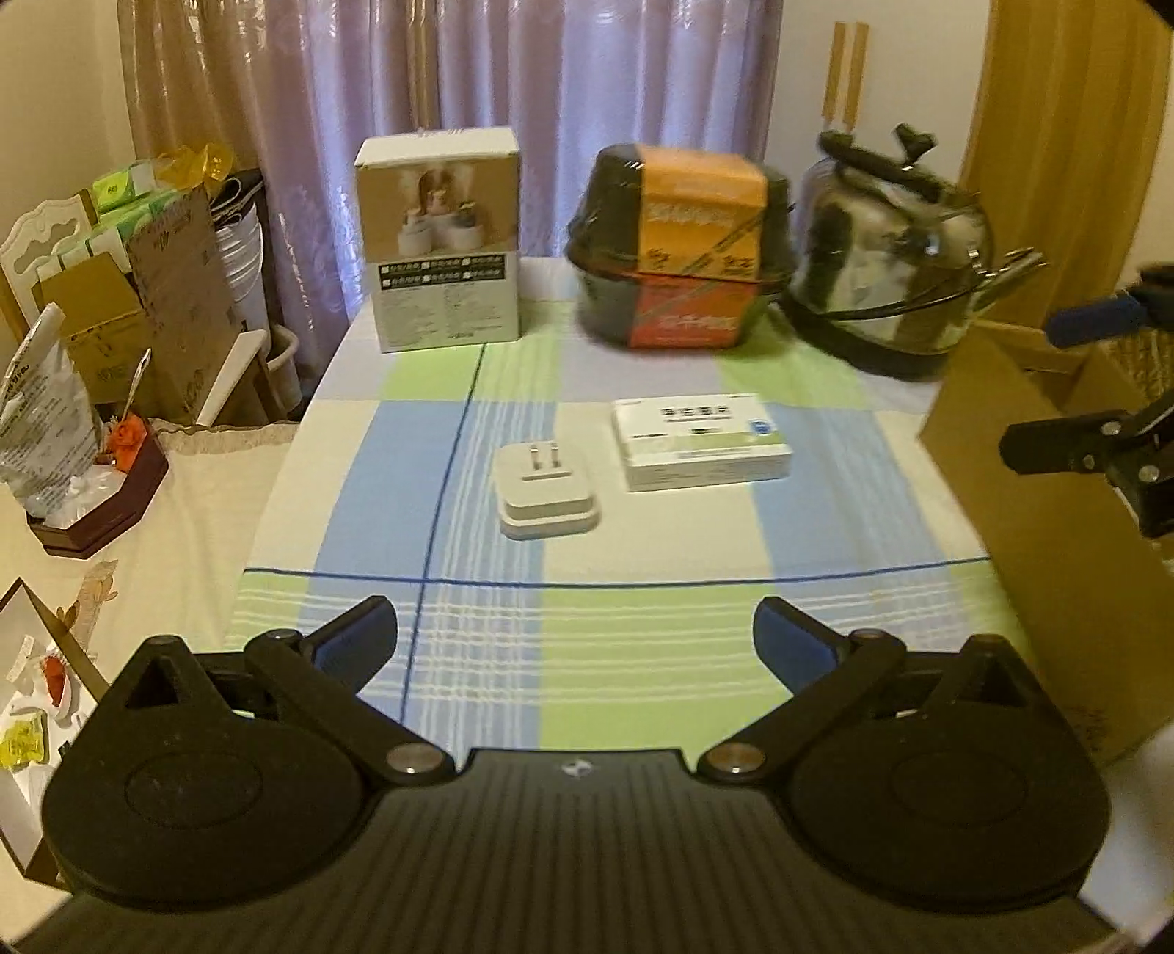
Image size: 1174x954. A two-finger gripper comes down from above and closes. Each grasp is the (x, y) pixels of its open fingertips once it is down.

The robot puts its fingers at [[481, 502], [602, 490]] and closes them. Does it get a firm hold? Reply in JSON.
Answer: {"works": true}

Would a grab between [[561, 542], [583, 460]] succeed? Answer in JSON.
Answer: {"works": true}

